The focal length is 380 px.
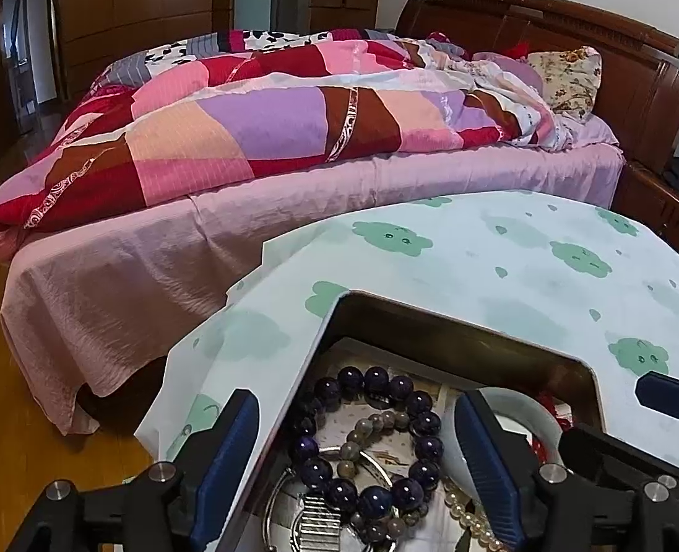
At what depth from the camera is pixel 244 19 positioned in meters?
3.020

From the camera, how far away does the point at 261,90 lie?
736 millimetres

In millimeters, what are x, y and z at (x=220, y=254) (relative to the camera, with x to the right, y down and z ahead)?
(-213, -39, 662)

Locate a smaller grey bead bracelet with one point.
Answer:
[361, 443]

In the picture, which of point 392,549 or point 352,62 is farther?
point 352,62

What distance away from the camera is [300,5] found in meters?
2.538

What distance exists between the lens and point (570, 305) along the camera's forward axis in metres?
0.269

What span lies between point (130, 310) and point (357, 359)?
1.905 ft

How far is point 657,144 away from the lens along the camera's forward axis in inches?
41.12

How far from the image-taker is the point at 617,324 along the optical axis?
0.837 ft

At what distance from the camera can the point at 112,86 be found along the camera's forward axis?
1.094 metres

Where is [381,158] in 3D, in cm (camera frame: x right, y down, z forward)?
(9.0, -25.8, 80.6)

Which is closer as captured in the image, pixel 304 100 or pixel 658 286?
pixel 658 286

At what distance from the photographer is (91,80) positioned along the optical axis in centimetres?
217.0

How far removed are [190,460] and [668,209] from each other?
1.568 meters

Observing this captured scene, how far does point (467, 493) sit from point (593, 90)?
168.0 centimetres

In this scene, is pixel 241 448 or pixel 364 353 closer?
pixel 241 448

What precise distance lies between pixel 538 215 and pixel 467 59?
63.95 inches
